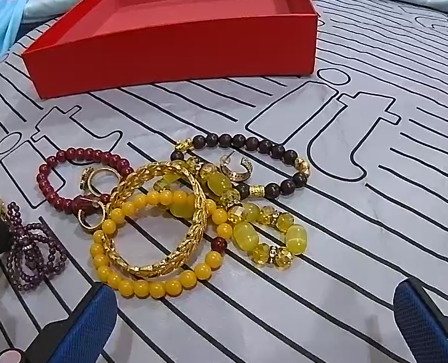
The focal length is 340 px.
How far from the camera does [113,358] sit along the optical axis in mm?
125

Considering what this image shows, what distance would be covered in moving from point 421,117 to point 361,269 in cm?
13.0

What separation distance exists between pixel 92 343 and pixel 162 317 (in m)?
0.048

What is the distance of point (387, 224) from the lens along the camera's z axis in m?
0.154

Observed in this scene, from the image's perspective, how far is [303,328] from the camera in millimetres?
127

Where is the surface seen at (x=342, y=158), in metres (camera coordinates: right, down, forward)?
(0.067, -0.014, 0.187)

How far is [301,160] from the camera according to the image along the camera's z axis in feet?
0.604

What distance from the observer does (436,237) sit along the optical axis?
0.144 metres

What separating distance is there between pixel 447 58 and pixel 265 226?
260 mm

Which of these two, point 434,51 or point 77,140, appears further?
point 434,51

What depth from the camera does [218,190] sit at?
0.168m

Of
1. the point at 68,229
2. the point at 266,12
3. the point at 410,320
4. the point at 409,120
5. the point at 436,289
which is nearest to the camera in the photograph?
the point at 410,320

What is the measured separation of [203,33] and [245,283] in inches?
6.72

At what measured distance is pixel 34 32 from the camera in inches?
16.72

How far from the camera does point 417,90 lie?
0.749ft

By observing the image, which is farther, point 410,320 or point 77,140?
point 77,140

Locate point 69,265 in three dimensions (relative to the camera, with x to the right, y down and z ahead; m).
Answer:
(-0.079, 0.042, 0.159)
